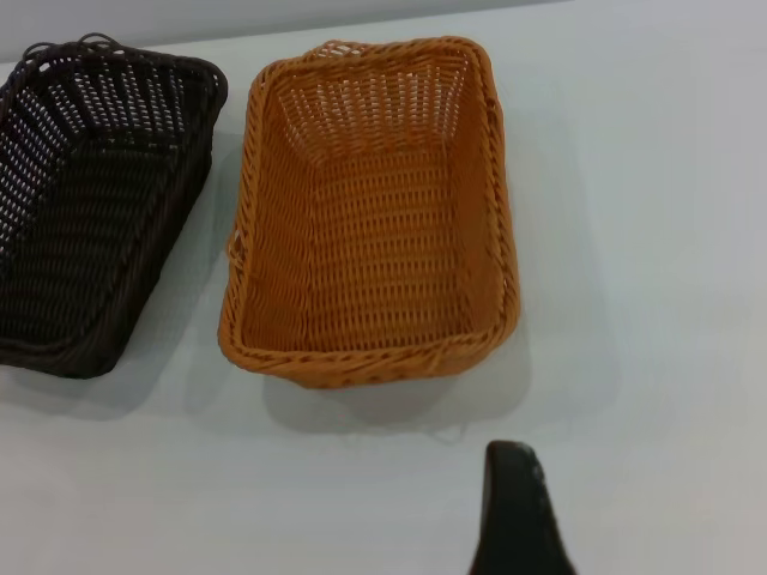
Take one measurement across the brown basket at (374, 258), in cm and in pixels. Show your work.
True size ≈ 18.8 cm
Opposite edges: (236, 217), (508, 208)
Apparent size = √((508 − 236)² + (217 − 208)²) = 272 px
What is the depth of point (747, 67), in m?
0.623
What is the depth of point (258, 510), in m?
0.489
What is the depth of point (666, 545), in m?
0.440
